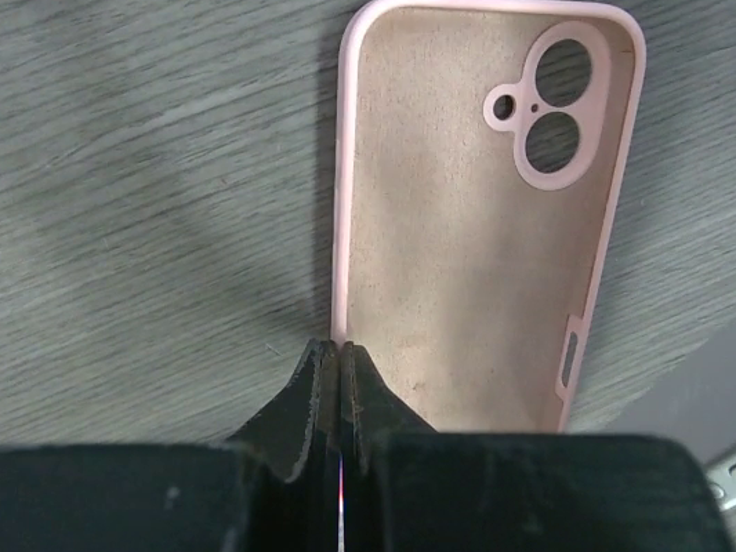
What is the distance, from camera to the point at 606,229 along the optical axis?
0.162 metres

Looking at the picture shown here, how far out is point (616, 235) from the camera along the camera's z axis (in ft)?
0.563

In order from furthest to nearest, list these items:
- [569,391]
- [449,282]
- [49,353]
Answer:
1. [569,391]
2. [449,282]
3. [49,353]

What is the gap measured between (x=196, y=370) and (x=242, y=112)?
7.1 centimetres

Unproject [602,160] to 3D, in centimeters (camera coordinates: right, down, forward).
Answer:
(6.7, -3.3, 15.7)

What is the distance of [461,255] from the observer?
15.8cm

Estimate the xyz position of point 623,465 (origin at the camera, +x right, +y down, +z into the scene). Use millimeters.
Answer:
(16, 12, 34)

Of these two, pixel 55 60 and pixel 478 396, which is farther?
pixel 478 396

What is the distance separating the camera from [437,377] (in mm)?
172

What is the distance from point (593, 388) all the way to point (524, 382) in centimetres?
3.1

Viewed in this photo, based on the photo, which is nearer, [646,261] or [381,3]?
[381,3]

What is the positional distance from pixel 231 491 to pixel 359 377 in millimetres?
83

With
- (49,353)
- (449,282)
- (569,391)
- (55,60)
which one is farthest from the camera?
(569,391)

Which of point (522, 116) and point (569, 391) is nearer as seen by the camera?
point (522, 116)

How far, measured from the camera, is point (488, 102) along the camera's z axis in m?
0.143

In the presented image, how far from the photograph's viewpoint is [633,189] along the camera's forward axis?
6.58 inches

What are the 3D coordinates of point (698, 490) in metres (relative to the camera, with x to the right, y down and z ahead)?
(0.020, 0.013, 0.033)

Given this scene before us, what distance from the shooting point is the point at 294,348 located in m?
0.155

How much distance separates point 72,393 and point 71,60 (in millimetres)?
84

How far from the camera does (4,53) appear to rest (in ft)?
0.368

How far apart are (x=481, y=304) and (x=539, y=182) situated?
0.039 metres

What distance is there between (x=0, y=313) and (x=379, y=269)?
9.7 centimetres

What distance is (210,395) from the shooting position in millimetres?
153
